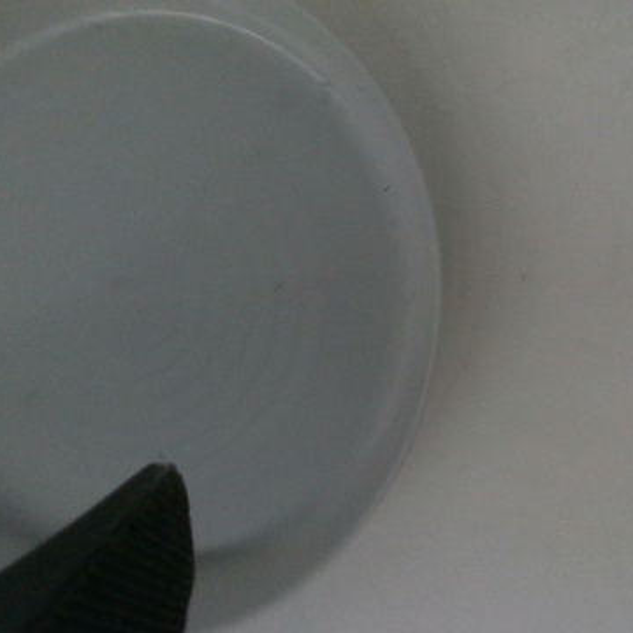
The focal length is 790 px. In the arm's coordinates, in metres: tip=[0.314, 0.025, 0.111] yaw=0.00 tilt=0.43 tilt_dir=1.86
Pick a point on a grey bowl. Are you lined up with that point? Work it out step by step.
Grey bowl: at (125, 280)
Spot straight below the gripper: (456, 459)
Gap right in the image ≈ -0.096 m
Gap up in the image ≈ 0.052 m
Image right, in the arm's axes = (cos(yaw), sin(yaw)) = (cos(0.00), sin(0.00)) = (1.000, 0.000)
Image up, in the arm's axes = (-sin(yaw), cos(yaw)) = (0.000, 1.000)
Move = gap right * image right + gap up * image up = -0.096 * (1.000, 0.000) + 0.052 * (0.000, 1.000) = (-0.096, 0.052) m
New position = tip + move = (0.314, 0.025) + (-0.096, 0.052) = (0.218, 0.077) m
Distance to move = sqrt((-0.096)^2 + 0.052^2) = 0.109 m
Lined up (within 0.02 m)? 0.109 >= 0.02, so no
